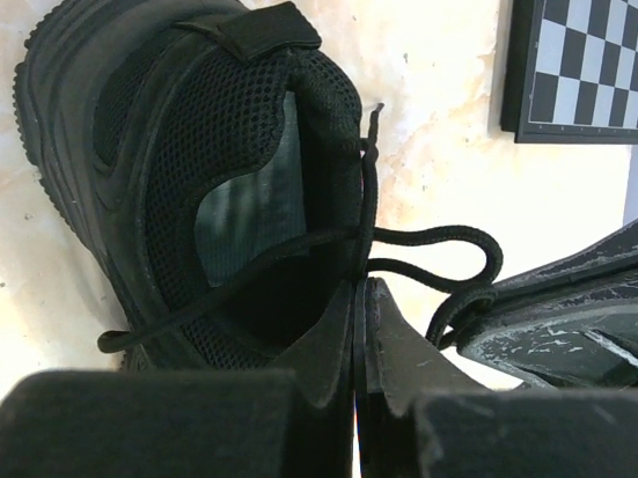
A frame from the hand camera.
<question>Compute the depth of pixel <596, 409> in camera coordinates.</question>
<answer>3.1 cm or so.</answer>
<question>Depth reading at pixel <203, 17>?</question>
<answer>Roughly 14.0 cm from the viewpoint.</answer>
<question>Camera distance of pixel <225, 414>?</question>
<answer>3.3 cm from the camera.</answer>
